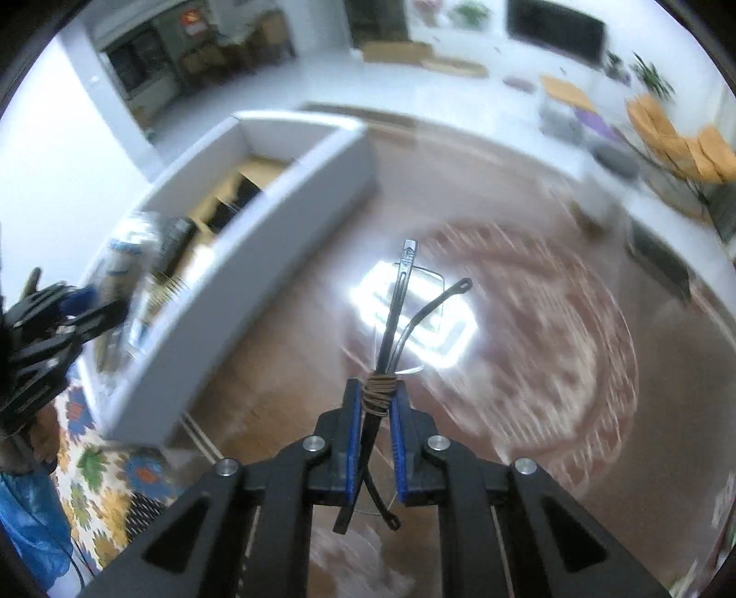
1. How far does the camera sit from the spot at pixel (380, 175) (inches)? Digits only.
14.7
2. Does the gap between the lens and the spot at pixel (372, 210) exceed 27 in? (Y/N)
N
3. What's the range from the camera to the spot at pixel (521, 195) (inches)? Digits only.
13.2
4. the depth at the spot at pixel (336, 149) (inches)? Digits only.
11.6
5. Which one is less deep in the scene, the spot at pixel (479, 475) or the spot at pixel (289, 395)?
spot at pixel (479, 475)
